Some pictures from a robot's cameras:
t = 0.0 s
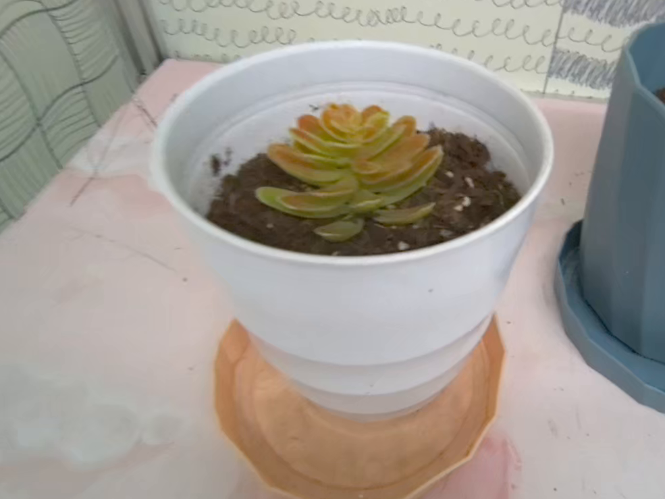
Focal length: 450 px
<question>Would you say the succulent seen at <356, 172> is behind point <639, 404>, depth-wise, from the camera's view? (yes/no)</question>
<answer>No</answer>
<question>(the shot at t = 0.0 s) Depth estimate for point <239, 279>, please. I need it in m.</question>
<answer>0.133 metres</answer>
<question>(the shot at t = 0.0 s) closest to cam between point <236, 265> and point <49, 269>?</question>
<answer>Point <236, 265></answer>
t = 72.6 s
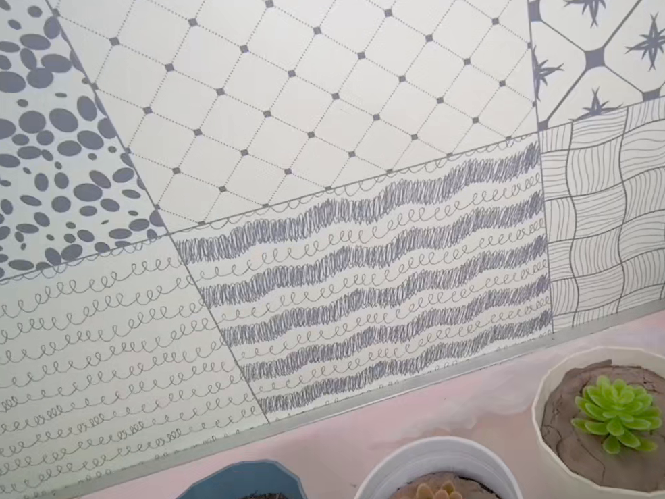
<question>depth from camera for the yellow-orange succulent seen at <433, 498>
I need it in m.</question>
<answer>0.313 metres</answer>
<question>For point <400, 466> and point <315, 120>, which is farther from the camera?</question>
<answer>Point <315, 120></answer>
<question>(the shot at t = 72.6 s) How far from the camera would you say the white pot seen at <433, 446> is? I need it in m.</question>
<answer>0.353 metres</answer>
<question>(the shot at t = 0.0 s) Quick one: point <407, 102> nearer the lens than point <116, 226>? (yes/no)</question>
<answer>Yes</answer>
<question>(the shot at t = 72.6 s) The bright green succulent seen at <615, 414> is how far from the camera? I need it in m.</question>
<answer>0.301 metres</answer>
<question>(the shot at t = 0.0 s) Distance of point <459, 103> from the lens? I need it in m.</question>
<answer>0.199 metres</answer>
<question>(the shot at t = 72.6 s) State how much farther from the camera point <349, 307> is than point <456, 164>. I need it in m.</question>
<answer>0.077 metres</answer>
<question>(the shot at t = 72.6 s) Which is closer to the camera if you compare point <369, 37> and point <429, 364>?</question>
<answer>Point <369, 37></answer>
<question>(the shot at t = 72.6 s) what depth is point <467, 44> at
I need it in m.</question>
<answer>0.445 metres</answer>
